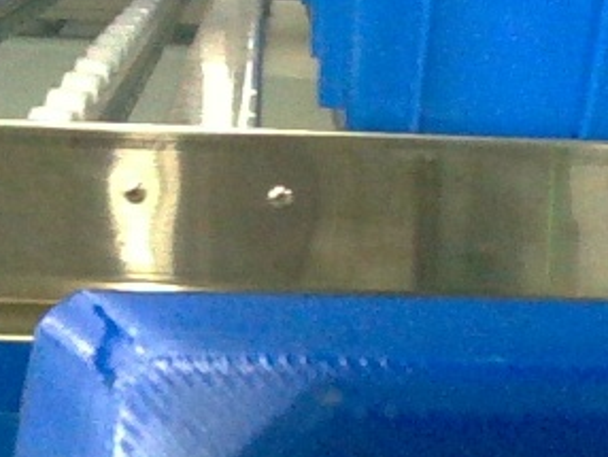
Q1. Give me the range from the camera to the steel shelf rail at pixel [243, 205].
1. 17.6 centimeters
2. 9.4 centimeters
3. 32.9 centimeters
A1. 3.

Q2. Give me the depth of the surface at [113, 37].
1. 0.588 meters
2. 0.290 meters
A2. 1.

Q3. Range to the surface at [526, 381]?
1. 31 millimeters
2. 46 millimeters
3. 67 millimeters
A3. 3.

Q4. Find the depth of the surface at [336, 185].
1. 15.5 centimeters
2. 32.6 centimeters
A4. 2.

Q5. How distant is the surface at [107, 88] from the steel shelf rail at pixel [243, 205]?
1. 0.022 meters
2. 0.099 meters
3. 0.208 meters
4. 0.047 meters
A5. 3.

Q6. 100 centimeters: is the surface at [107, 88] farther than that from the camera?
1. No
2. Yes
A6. 1.

